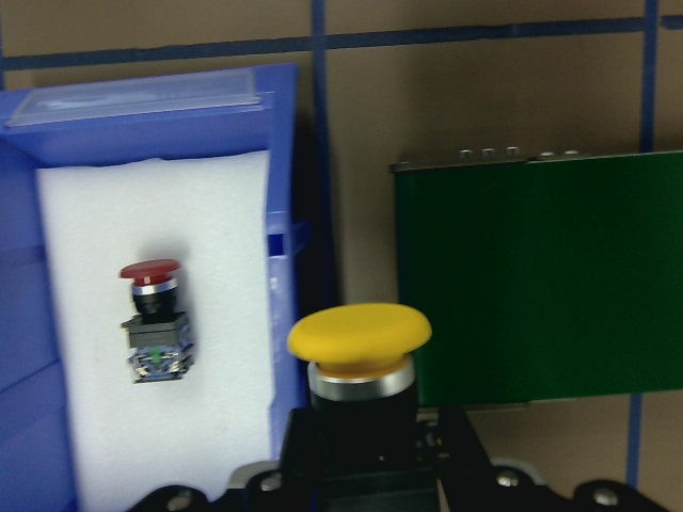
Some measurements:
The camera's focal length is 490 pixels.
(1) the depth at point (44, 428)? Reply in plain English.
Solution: It's 0.335 m away.
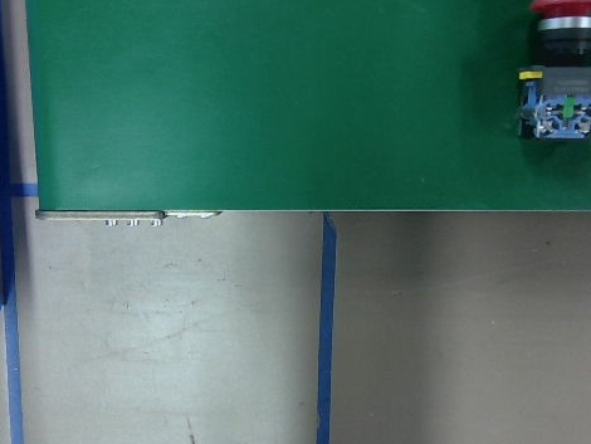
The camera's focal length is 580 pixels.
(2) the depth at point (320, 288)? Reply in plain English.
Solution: It's 0.435 m away.
